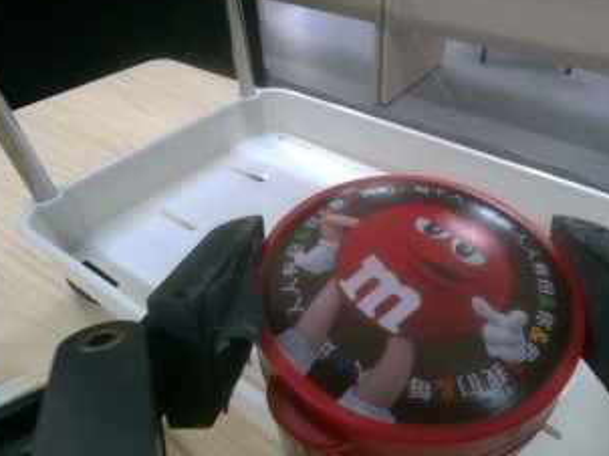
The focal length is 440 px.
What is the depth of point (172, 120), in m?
0.475
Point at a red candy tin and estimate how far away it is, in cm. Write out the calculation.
Position in the image: (422, 342)
Edges: (265, 315), (581, 315)
Span in pixels = 581 - 265 = 316 px
Actual span ≈ 5.9 cm
Distance = focal length × actual span / span in pixels = 440 × 5.9 / 316 = 8.2 cm
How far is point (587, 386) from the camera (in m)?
0.231
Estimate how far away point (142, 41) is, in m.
1.086
